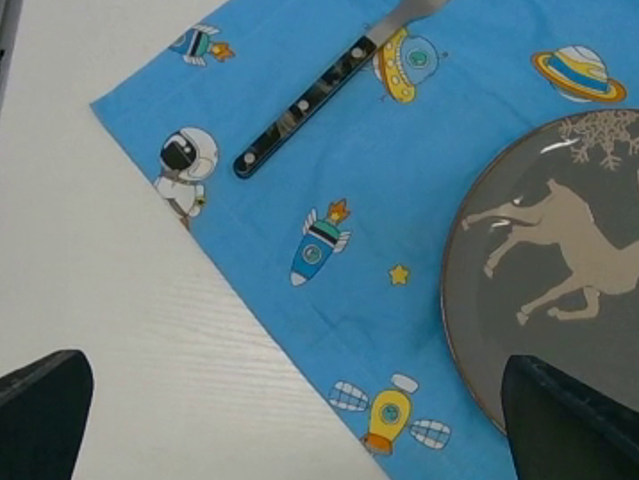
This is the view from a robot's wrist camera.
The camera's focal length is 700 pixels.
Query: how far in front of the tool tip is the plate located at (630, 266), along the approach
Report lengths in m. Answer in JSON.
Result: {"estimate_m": 0.179}
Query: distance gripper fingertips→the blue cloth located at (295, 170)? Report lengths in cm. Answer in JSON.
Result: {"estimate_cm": 28.5}
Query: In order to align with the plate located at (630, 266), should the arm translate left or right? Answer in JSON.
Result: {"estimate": "right"}
